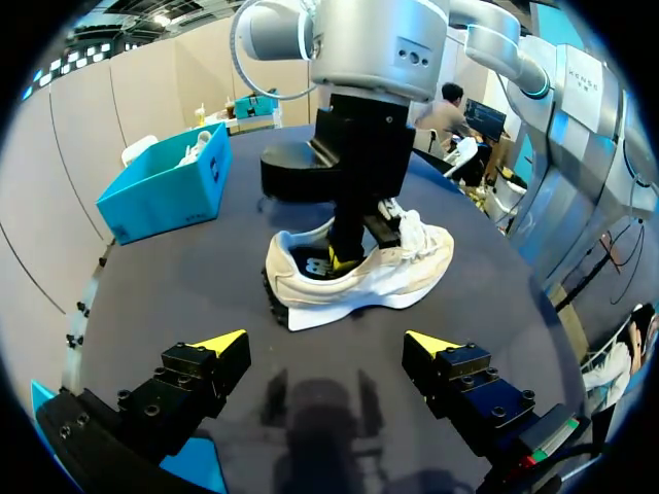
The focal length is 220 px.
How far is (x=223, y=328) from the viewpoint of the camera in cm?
26.3

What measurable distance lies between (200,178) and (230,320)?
0.267 metres

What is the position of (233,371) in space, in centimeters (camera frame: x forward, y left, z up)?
(8.5, 4.4, -5.6)

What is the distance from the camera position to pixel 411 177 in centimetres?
55.6

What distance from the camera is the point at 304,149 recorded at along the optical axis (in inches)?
6.56

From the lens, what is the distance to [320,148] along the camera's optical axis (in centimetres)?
16.2

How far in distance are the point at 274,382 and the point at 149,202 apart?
16.34 inches

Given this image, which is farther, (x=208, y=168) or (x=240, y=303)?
(x=208, y=168)

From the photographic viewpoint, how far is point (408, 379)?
221mm

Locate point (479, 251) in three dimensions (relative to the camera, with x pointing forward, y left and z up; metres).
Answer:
(0.366, -0.310, 0.001)

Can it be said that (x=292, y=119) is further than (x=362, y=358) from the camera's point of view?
Yes

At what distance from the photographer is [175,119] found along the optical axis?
1679mm

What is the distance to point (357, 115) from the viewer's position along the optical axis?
126mm

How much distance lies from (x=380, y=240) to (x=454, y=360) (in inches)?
4.23

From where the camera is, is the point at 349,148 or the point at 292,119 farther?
the point at 292,119

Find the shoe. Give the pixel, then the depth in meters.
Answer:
(359, 273), 0.221 meters

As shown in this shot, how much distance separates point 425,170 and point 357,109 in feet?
1.885

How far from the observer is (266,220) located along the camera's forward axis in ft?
1.368
